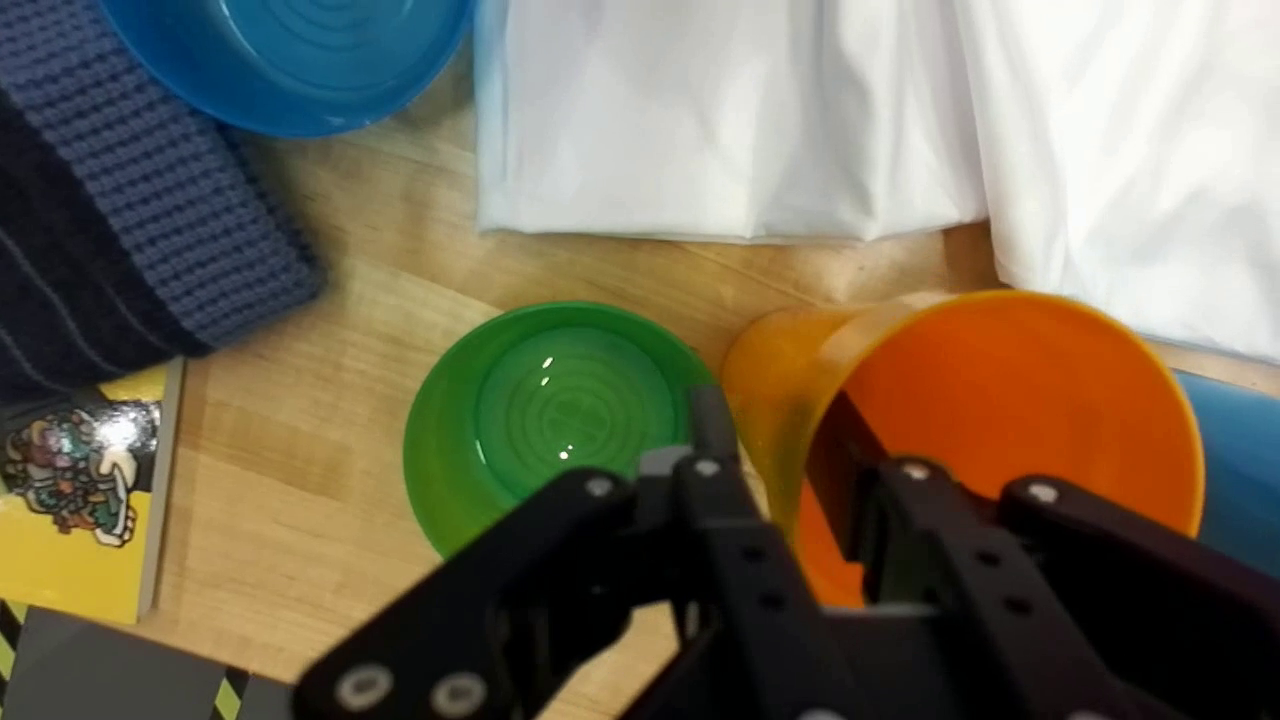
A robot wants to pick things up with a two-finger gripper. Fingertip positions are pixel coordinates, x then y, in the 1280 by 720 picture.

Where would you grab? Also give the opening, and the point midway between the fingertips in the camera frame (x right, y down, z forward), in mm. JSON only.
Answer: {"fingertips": [[468, 290], [523, 367]], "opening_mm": 35, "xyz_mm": [-54, -12, 275]}

